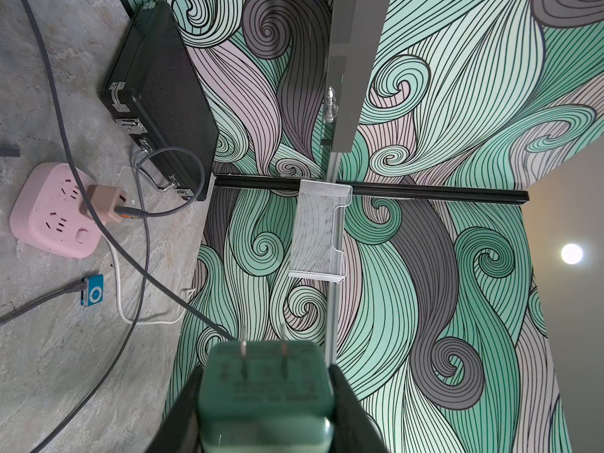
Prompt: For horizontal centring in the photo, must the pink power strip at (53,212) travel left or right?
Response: Right.

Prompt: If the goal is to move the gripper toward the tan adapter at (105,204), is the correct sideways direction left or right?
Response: Left.

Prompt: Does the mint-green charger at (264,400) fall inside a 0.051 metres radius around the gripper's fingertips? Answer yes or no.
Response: Yes.

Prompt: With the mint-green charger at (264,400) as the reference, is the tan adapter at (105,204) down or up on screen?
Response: Up.

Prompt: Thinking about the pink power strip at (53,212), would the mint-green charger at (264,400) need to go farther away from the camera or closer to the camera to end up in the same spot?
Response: Farther.

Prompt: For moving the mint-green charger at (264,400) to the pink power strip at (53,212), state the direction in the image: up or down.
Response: Up.

